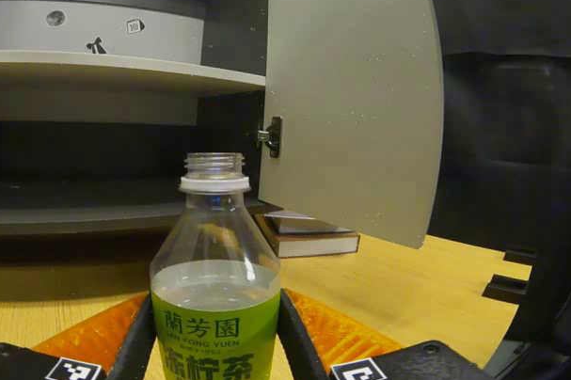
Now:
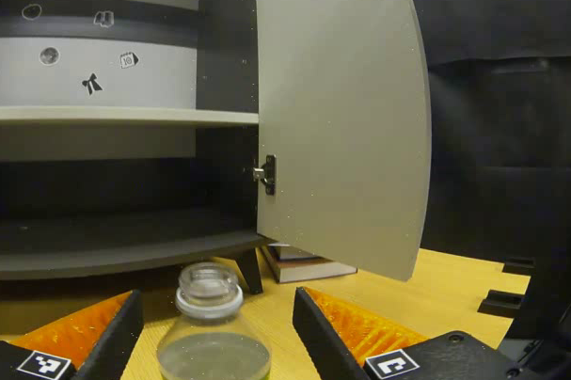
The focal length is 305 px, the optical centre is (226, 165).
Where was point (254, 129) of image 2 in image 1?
[260, 93]
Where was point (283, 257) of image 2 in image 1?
[282, 230]
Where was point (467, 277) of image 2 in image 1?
[469, 262]
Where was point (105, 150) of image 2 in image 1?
[105, 113]
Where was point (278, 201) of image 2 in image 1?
[282, 164]
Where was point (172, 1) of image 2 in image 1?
out of view
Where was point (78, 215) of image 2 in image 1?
[72, 179]
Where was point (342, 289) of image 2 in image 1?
[339, 269]
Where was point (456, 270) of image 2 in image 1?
[457, 256]
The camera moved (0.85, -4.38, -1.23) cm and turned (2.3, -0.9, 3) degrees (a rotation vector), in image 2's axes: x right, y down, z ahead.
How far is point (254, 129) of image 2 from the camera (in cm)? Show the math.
In image 1: (260, 93)
Lens distortion: too large to triangulate
Estimated depth ≈ 44.9 cm
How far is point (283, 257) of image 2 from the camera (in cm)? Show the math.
In image 1: (282, 230)
Lens distortion: too large to triangulate
Estimated depth ≈ 49.2 cm
